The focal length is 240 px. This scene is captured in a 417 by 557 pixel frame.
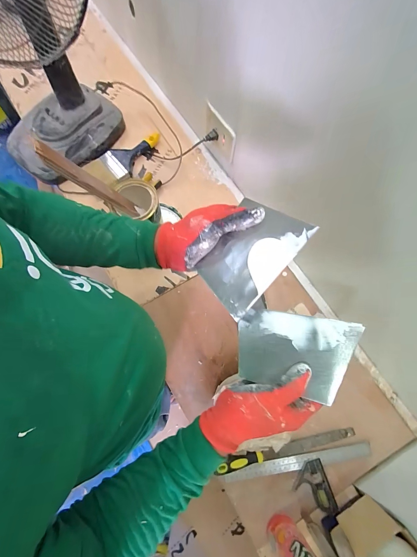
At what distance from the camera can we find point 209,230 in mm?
311

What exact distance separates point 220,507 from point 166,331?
2.927 feet

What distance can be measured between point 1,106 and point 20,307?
2.459 metres

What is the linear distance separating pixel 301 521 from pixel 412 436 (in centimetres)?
29.3

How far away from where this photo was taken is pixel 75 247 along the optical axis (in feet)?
1.157

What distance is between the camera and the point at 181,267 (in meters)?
0.354

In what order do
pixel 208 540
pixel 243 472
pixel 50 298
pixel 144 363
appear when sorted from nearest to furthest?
1. pixel 50 298
2. pixel 144 363
3. pixel 243 472
4. pixel 208 540

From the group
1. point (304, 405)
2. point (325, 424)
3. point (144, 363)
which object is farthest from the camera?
point (325, 424)

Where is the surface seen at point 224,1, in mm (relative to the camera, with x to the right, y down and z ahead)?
(26, -627, 691)

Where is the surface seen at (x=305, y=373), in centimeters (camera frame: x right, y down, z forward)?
(11.0, 11.6, 27.6)

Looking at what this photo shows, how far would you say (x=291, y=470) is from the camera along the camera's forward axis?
45.3cm

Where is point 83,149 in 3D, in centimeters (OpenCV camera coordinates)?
(-36.0, -34.7, 72.4)

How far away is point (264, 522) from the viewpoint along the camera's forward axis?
41.6cm

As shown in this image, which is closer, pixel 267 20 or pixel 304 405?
pixel 304 405

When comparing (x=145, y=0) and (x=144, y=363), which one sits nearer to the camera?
(x=144, y=363)

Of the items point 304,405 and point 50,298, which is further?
point 304,405

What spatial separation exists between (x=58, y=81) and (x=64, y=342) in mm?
743

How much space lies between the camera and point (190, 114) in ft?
3.489

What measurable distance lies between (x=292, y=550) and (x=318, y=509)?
0.424ft

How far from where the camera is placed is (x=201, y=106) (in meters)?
1.030

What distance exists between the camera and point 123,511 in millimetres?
238

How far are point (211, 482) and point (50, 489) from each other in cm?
116.8

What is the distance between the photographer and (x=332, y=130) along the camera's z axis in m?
0.476
